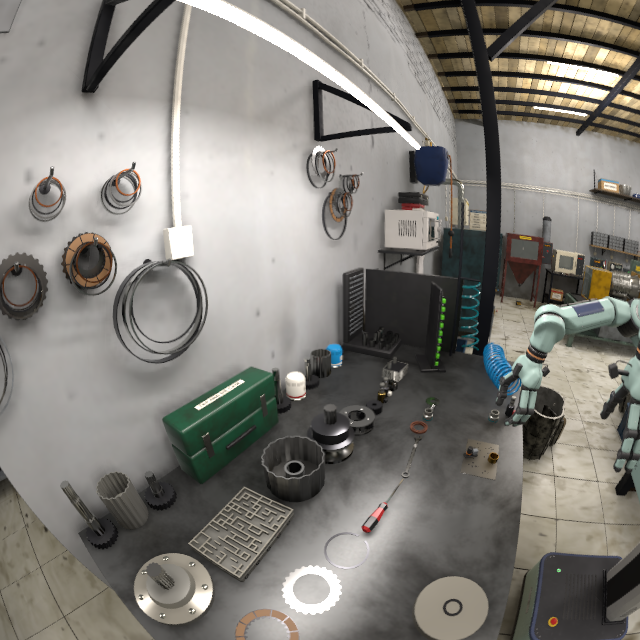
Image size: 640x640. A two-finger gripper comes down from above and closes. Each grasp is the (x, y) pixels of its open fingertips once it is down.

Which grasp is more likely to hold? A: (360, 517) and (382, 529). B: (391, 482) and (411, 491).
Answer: A

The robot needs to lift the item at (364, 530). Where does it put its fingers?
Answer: [[369, 508], [389, 518]]

